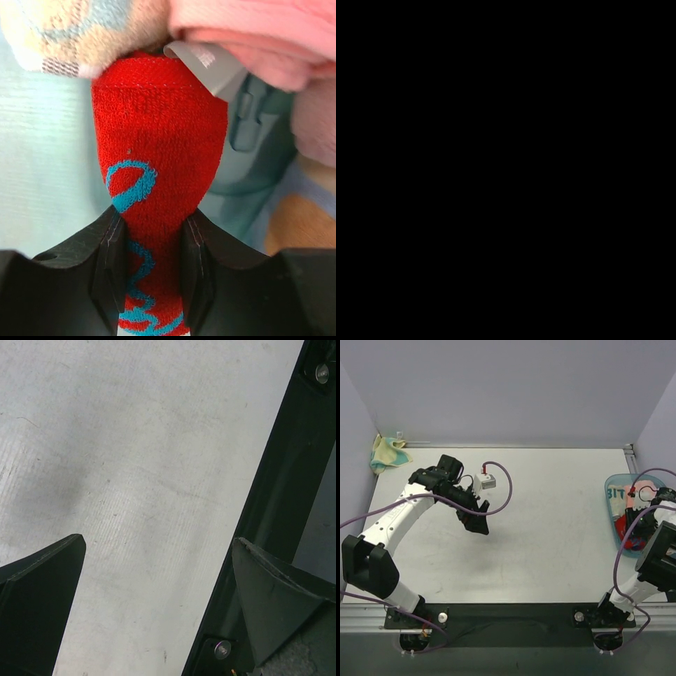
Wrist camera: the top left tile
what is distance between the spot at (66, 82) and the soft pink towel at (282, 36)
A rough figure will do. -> Looks like 5 inches.
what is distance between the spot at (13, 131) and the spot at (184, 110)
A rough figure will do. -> Looks like 5 inches.
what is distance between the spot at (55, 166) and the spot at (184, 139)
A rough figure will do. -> Looks like 5 inches.
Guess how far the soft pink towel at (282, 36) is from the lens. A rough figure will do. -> The depth is 3 inches.
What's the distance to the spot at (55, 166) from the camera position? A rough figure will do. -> Looks like 7 inches.
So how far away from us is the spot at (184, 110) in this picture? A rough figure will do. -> About 3 inches from the camera.
